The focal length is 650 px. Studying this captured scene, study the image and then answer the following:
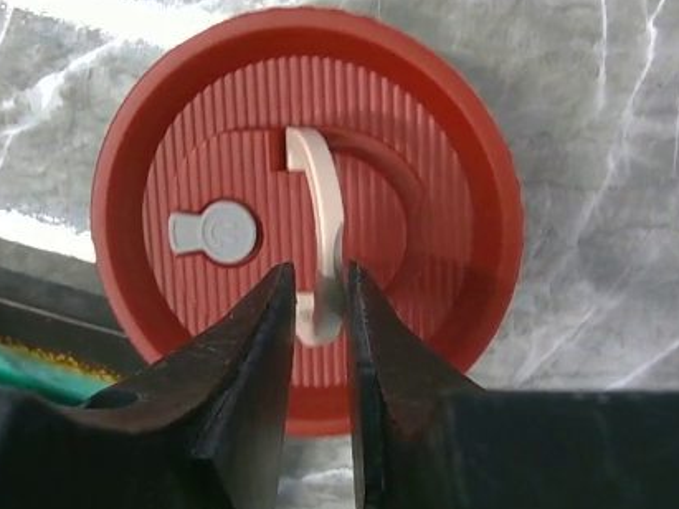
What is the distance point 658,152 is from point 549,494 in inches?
8.20

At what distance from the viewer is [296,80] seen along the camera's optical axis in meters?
0.168

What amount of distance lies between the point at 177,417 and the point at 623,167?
19.0cm

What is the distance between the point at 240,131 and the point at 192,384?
99mm

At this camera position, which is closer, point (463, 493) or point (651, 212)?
point (463, 493)

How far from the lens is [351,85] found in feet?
0.548

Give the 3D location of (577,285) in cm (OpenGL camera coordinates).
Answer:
(8.2, -1.0, -22.6)

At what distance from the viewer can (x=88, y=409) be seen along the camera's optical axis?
2.81 inches

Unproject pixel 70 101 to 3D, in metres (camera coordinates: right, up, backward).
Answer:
(-0.102, 0.058, -0.242)

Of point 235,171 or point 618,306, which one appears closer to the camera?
point 235,171

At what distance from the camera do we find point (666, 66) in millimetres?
205

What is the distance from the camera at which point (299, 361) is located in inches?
7.29

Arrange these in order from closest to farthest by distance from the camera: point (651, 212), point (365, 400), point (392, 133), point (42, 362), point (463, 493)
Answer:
point (463, 493) → point (365, 400) → point (392, 133) → point (651, 212) → point (42, 362)

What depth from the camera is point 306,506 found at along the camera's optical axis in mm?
263

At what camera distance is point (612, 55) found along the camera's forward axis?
0.679 feet

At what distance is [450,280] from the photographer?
17.7 centimetres

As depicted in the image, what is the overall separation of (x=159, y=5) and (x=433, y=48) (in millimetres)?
100

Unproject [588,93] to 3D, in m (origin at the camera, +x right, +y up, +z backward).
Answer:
(0.083, 0.053, -0.211)

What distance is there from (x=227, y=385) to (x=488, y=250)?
0.330ft

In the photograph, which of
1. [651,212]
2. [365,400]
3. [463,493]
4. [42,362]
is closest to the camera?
[463,493]

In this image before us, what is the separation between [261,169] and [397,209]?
37mm

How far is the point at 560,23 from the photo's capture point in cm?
20.7

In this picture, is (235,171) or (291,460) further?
(291,460)
